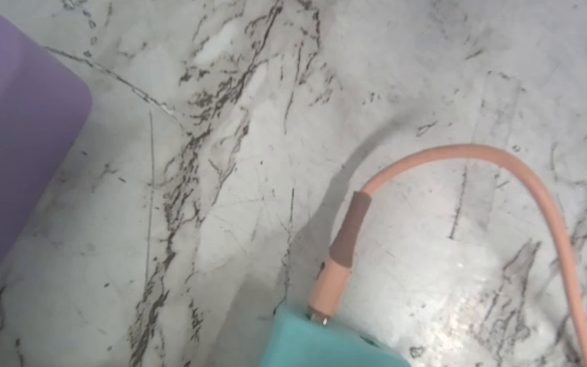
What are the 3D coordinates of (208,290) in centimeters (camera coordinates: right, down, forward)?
(-2.7, 3.3, 10.5)

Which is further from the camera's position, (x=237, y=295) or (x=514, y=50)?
(x=514, y=50)

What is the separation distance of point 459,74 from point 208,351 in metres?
0.122

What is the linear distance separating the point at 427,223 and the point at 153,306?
0.310 feet

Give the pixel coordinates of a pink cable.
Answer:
(560, 234)

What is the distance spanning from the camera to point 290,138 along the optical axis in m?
0.115

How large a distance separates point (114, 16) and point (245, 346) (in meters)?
0.111

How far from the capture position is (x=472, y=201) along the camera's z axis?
117mm

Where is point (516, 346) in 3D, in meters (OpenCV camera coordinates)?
(0.075, 0.052, 0.110)

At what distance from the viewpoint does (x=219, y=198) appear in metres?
0.110

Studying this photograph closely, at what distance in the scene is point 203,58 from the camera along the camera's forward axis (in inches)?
4.59

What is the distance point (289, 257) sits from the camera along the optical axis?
10.9cm

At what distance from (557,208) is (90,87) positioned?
0.532ft

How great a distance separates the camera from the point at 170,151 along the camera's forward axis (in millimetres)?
111

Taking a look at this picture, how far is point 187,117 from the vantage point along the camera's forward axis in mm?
113

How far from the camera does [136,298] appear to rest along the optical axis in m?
0.103

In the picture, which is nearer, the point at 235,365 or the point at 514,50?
the point at 235,365
